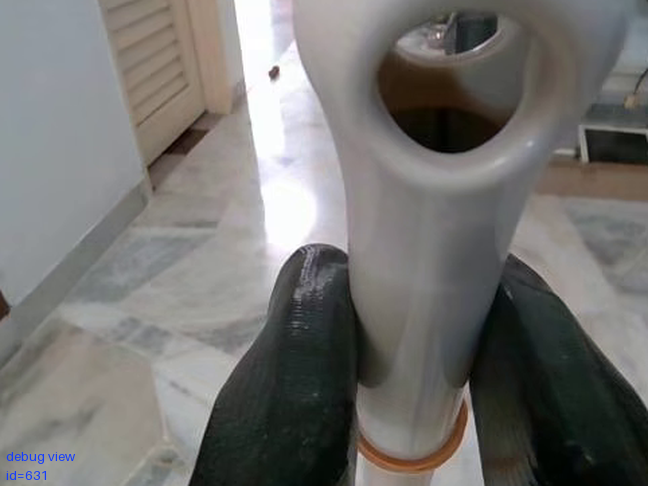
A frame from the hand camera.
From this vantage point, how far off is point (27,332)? About 46.3 inches from the camera.
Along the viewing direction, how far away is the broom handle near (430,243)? 2.5 inches.
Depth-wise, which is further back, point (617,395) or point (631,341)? Point (631,341) is deeper.
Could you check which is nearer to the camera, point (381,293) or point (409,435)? That's point (381,293).
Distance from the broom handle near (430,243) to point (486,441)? Somewhere around 1.4 inches.
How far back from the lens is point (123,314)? About 48.2 inches from the camera.
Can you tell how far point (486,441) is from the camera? About 3.1 inches.
